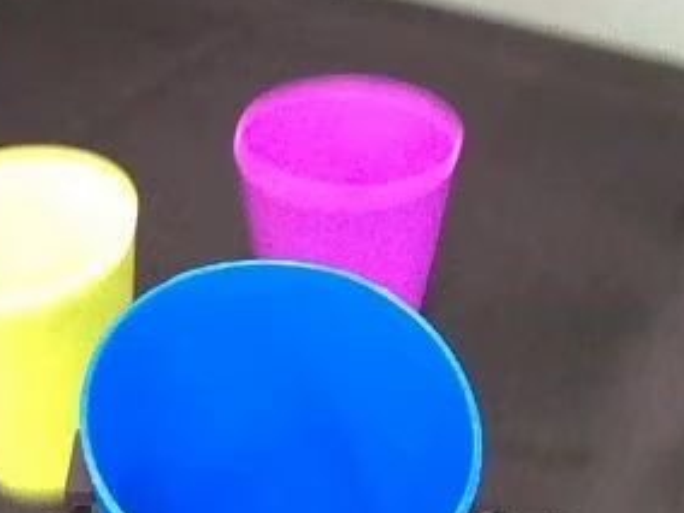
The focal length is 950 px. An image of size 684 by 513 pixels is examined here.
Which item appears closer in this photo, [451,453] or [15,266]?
[451,453]

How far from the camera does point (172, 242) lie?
363 mm

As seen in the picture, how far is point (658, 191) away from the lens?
39.9 cm

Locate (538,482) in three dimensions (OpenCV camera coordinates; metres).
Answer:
(0.054, 0.063, 0.285)

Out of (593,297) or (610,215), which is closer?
(593,297)

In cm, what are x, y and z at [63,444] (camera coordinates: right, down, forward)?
(-7.5, 5.1, 25.3)

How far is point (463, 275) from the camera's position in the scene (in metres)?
0.354

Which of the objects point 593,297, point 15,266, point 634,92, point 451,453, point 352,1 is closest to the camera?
point 451,453

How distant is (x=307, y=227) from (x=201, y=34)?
0.278 m

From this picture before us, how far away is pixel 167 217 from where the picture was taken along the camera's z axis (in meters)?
0.374

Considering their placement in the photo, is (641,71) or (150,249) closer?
(150,249)

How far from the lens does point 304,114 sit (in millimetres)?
296

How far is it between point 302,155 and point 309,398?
13.6cm

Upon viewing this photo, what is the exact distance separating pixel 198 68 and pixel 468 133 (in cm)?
14.0

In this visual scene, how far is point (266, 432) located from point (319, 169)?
13.9 cm

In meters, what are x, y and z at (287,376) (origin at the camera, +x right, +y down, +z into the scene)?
(-0.010, 0.022, 0.178)

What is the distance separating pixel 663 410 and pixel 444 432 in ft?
0.552

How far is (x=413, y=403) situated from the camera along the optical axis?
0.169 m

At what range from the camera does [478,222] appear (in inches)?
14.92

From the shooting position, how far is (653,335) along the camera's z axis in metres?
0.335

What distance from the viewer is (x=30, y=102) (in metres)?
0.441

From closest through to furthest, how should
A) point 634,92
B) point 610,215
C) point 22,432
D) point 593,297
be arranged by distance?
point 22,432 → point 593,297 → point 610,215 → point 634,92

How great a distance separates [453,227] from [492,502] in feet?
0.412
